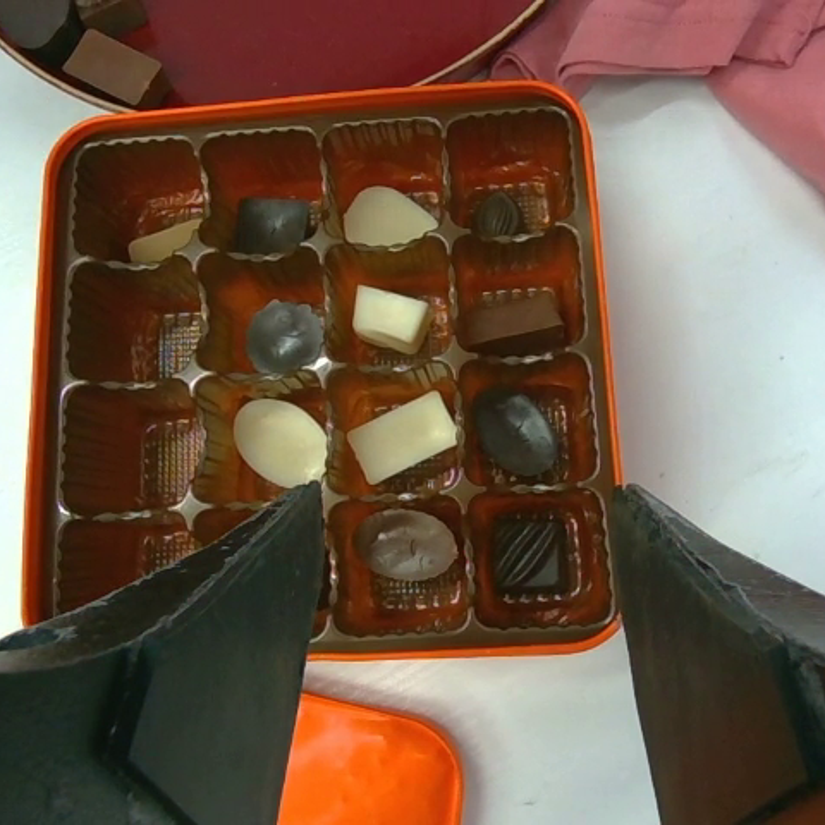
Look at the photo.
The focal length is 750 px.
[INFO] the orange gridded tin located at [145, 485] side relative to gripper (left/right): left
[INFO] axial distance tip to the orange gridded tin located at [145, 485]: 0.072 meters
